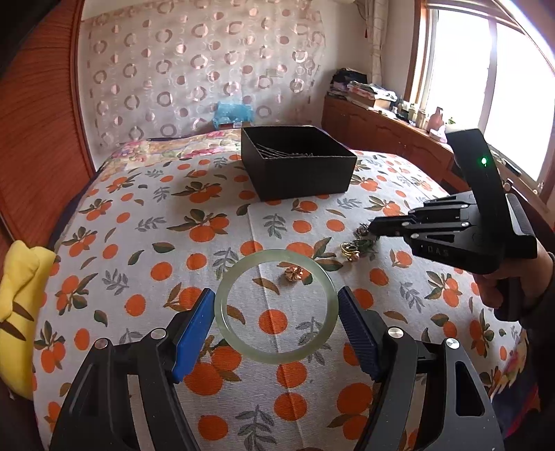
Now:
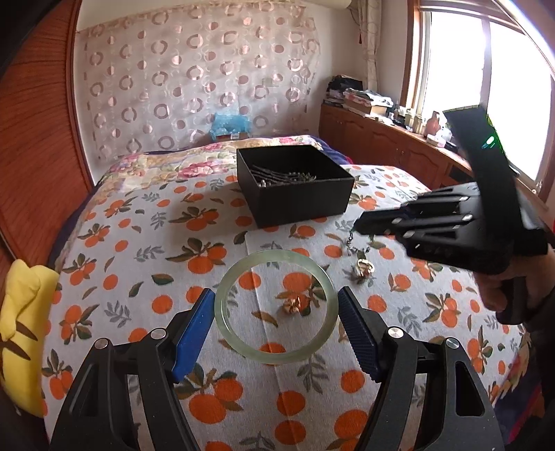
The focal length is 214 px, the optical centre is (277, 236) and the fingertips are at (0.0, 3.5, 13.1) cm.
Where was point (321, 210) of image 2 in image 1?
[323, 187]
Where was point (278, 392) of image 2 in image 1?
[278, 363]
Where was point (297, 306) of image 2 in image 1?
[299, 274]
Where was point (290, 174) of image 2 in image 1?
[294, 154]
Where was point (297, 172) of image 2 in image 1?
[300, 153]
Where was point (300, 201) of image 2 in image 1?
[304, 177]
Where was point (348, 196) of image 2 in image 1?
[350, 176]
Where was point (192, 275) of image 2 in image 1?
[194, 243]
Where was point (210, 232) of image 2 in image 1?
[212, 204]
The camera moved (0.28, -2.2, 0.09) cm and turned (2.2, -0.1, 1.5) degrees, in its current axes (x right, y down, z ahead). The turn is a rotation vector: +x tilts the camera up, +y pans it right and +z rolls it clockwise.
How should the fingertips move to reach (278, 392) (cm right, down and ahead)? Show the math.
Same point in image 1: (278, 363)
Lens distortion: too large to triangulate
Depth by eye ≈ 12.4 cm
Right of the camera ≈ 0.1 cm
Down from the camera ≈ 11.3 cm
Offset = (right, down, depth) − fingertips = (0.1, 11.3, 12.4) − (0.0, 3.5, 13.1) = (0.1, 7.8, -0.7) cm
Between the fingers? no
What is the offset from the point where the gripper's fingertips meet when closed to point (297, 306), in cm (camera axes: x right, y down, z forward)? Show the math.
Same point in image 1: (299, 274)
Lens distortion: too large to triangulate
Depth by eye ≈ 17.8 cm
Right of the camera ≈ 1.7 cm
Down from the camera ≈ 6.1 cm
Offset = (right, down, depth) − fingertips = (1.7, 6.1, 17.8) − (0.0, 3.5, 13.1) = (1.7, 2.6, 4.7) cm
Between the fingers? no
